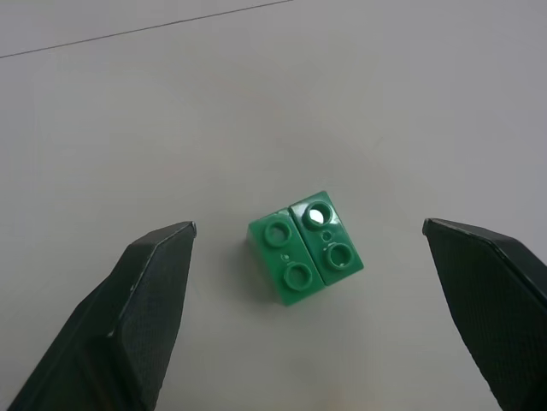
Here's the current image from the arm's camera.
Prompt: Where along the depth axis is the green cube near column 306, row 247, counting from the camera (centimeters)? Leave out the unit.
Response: 13.5

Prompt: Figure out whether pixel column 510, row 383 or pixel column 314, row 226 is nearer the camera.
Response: pixel column 510, row 383

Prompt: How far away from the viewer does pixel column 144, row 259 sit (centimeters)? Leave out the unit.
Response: 6.9

